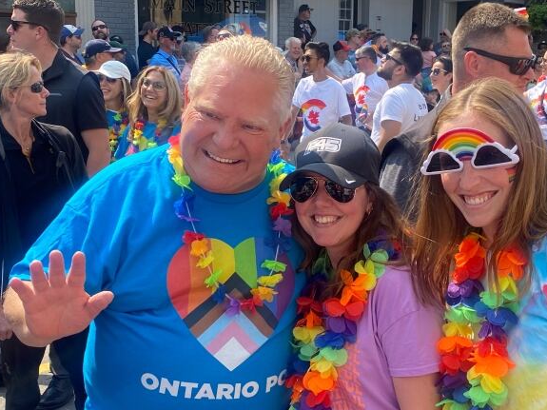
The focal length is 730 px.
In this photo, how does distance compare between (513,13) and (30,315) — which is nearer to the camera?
(30,315)

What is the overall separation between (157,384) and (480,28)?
2470mm

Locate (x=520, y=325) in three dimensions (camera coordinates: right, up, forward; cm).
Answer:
(57, -28, 166)

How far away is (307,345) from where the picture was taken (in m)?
1.85

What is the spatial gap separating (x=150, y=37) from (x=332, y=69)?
134 inches

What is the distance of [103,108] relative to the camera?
4203 millimetres

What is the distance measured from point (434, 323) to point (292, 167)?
68cm

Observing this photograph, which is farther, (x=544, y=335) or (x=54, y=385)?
(x=54, y=385)

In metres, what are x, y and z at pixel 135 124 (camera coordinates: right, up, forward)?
(-1.05, 0.61, 5.58)

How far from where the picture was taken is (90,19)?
1311cm

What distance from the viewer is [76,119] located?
13.5ft

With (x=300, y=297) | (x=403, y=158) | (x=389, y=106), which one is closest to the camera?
(x=300, y=297)

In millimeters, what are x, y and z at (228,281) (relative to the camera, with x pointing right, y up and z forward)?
(-115, -197, 1877)

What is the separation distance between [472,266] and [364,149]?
41 centimetres

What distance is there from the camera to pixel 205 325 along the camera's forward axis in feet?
5.97

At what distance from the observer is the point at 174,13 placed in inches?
585

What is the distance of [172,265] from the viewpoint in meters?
1.84

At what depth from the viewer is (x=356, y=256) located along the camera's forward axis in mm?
1894

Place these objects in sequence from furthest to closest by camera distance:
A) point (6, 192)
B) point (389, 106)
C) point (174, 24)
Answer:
point (174, 24), point (389, 106), point (6, 192)

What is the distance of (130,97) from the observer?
587 centimetres

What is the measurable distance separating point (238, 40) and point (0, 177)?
182cm

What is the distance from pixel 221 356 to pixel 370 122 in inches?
304

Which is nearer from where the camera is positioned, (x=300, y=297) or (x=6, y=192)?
(x=300, y=297)
